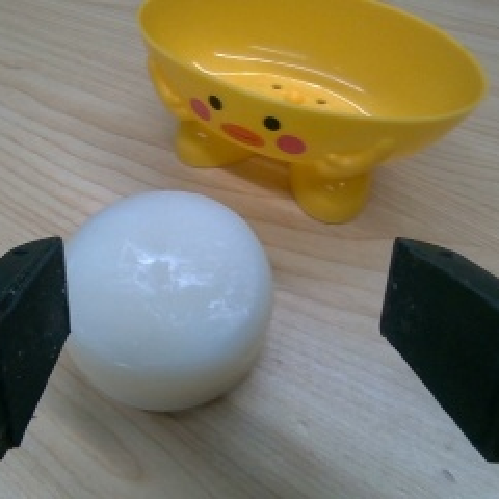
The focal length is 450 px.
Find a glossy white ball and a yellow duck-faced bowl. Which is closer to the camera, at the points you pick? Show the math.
Glossy white ball: at (165, 298), depth ≈ 12.2 cm
Yellow duck-faced bowl: at (310, 77), depth ≈ 19.4 cm
Comparison: 12.2 < 19.4
Closer: glossy white ball
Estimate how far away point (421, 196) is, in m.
0.186
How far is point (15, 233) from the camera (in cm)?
18.6
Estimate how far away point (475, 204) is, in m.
0.183
